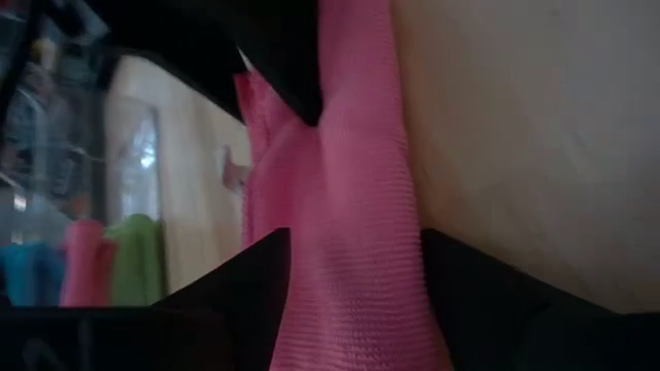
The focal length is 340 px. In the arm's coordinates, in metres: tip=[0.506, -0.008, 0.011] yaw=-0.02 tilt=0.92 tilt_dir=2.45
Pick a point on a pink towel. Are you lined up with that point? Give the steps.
Pink towel: pixel (351, 206)
Spot straight below the gripper: (364, 246)
Error right in the picture: about -0.005 m
Error up in the picture: about 0.014 m
Picture right, in the arm's axes = (cos(yaw), sin(yaw)) = (cos(-0.02), sin(-0.02)) = (1.000, -0.020)
Picture up, in the arm's axes = (-sin(yaw), cos(yaw)) = (0.020, 1.000)
Move = error right * picture right + error up * picture up = -0.005 * (1.000, -0.020) + 0.014 * (0.020, 1.000) = (-0.005, 0.014) m
Target = tip + move = (0.506, -0.008) + (-0.005, 0.014) = (0.501, 0.006) m
Length of the move = sqrt((-0.005)^2 + 0.014^2) = 0.015 m
Lined up (within 0.02 m)? 0.015 < 0.02, so yes
